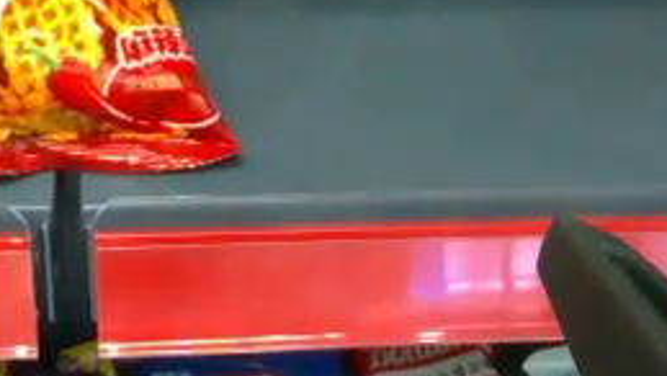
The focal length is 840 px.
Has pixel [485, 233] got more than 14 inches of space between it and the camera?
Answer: No
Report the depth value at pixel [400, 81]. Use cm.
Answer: 33.8
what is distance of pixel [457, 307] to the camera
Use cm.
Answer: 28.2
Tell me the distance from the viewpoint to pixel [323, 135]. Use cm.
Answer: 30.4
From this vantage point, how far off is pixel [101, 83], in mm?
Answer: 249
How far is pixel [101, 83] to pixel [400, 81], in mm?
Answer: 128
